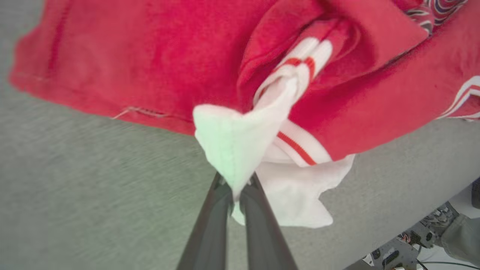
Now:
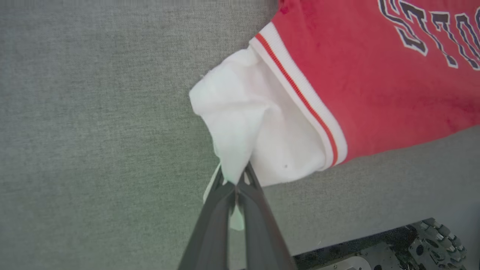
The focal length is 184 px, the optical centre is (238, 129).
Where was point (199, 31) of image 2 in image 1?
[123, 194]
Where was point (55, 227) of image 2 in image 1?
out of view
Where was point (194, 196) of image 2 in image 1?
out of view
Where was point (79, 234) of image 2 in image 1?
out of view
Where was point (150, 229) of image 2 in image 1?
out of view
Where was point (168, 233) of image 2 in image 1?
out of view
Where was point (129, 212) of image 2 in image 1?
out of view
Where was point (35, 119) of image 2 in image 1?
out of view
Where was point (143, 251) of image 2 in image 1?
out of view
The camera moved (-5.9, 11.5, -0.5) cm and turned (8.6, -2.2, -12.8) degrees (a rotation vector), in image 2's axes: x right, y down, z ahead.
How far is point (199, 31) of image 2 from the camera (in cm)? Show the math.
In image 1: (123, 194)
Lens distortion: small
Without the rotation = (123, 194) rotated by (-8.6, 2.2, 12.8) degrees = (112, 197)
Disparity in y = 197 - 31 = 166 px
Pixels from centre = 197 - 129 = 68 px
Depth = (focal length * move down - pixels from centre * move ahead) / disparity = (184 * 11.5 - 68 * (-0.5)) / 166 = (2116 - (-34)) / 166 = 2150 / 166 = 13.0 cm
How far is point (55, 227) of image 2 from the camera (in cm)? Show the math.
In image 1: out of view, so can't triangulate
Depth: about 12.1 cm
